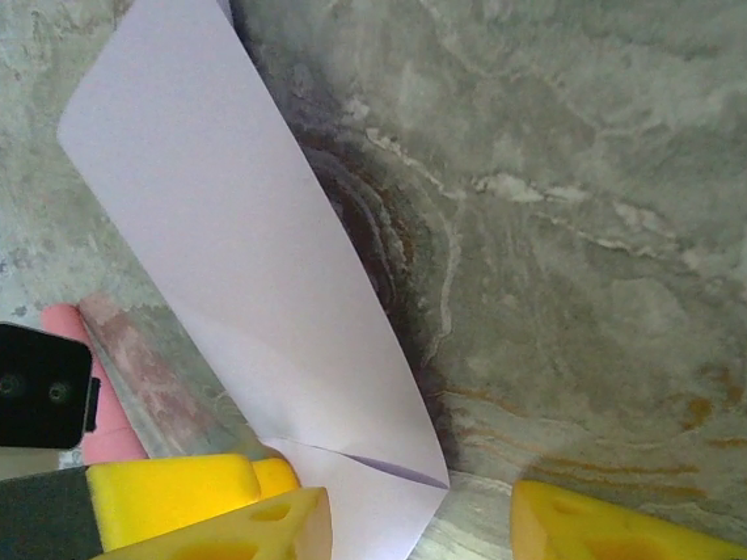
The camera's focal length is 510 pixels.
L/R of the paper @ (245, 289) w.r.t. gripper = left
the pink pen distance from fingertips (cm) = 29.3
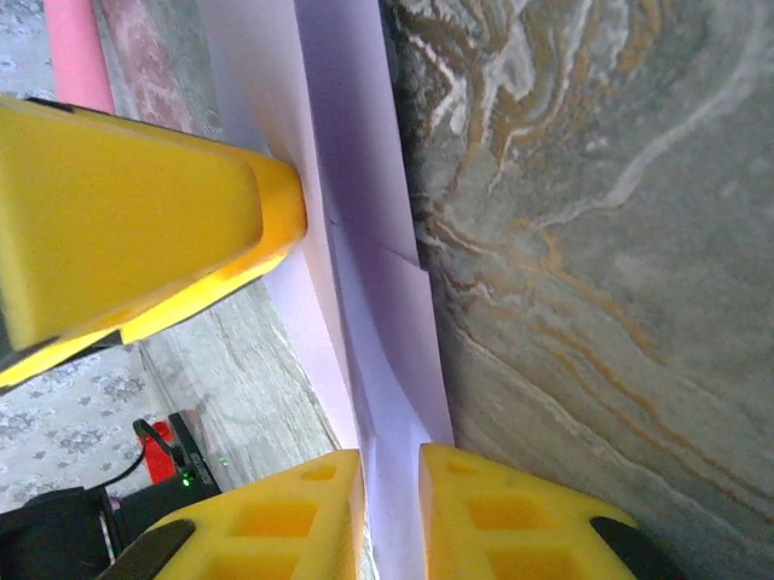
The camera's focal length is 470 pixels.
L/R of the pink stick w.r.t. gripper = left
the paper @ (327, 295) distance from fingertips (cm) = 4.0
